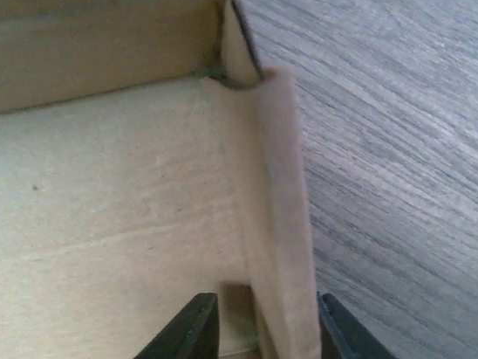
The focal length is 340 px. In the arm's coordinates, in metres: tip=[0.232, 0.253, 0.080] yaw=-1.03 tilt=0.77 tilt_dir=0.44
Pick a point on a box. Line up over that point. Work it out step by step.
Box: at (142, 189)
Spot straight below the gripper: (252, 311)
Error right in the image ~ -0.053 m
Error up in the image ~ 0.056 m
Image right, in the arm's axes = (cos(yaw), sin(yaw)) = (cos(-1.03), sin(-1.03)) = (0.515, -0.857)
Image up, in the arm's axes = (-sin(yaw), cos(yaw)) = (0.857, 0.515)
Move = error right * image right + error up * image up = -0.053 * (0.515, -0.857) + 0.056 * (0.857, 0.515) = (0.021, 0.074) m
New position = tip + move = (0.232, 0.253) + (0.021, 0.074) = (0.253, 0.327) m
Distance to move = sqrt(0.021**2 + 0.074**2) = 0.077 m
Lined up already (within 0.02 m)? 0.077 >= 0.02, so no
